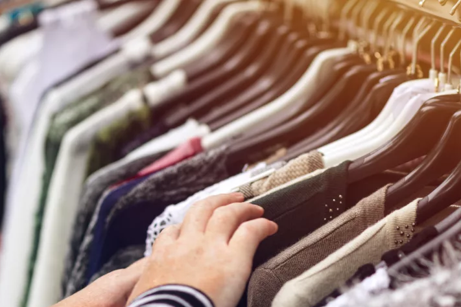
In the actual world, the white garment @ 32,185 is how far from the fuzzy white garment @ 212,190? 48 cm
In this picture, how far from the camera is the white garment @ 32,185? 176 cm
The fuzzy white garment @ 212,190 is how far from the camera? 137 cm
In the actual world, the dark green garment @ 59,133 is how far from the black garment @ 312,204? 55 cm
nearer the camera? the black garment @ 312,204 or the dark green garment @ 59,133 The black garment
